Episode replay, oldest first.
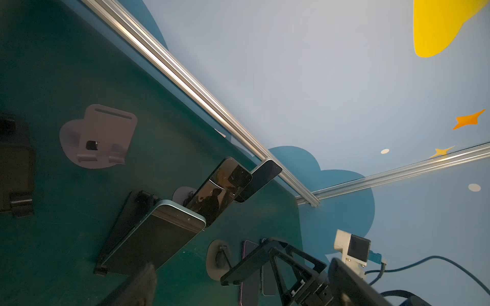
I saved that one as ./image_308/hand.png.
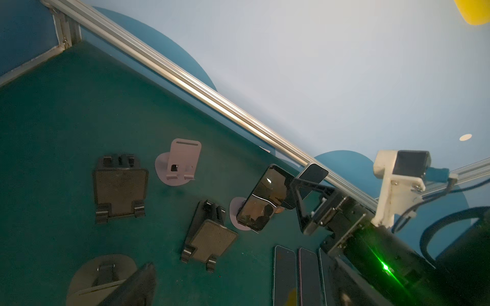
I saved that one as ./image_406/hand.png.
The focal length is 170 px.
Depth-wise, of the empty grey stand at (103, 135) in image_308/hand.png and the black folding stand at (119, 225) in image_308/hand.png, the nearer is the empty grey stand.
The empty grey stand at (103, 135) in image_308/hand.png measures 4.1 in across.
